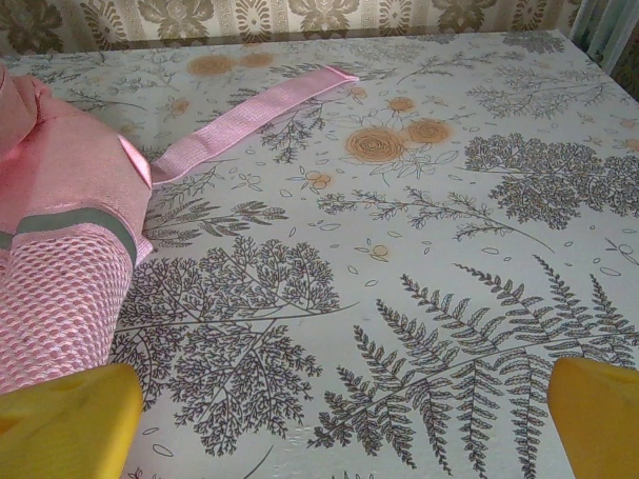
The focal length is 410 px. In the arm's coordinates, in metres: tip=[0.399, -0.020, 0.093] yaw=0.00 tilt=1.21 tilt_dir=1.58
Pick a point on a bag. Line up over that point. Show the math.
Bag: pixel (76, 183)
Spot straight below the gripper: (346, 474)
Offset right in the image: about -0.113 m
Offset up in the image: about 0.095 m
Image right, in the arm's axes = (cos(yaw), sin(yaw)) = (cos(0.00), sin(0.00)) = (1.000, 0.000)
Image up, in the arm's axes = (-sin(yaw), cos(yaw)) = (0.000, 1.000)
Move = offset right * image right + offset up * image up = -0.113 * (1.000, 0.000) + 0.095 * (0.000, 1.000) = (-0.113, 0.095) m
Target = tip + move = (0.399, -0.020) + (-0.113, 0.095) = (0.286, 0.075) m
Length of the move = sqrt((-0.113)^2 + 0.095^2) = 0.148 m
Lined up to begin with (within 0.02 m)? 0.148 >= 0.02, so no
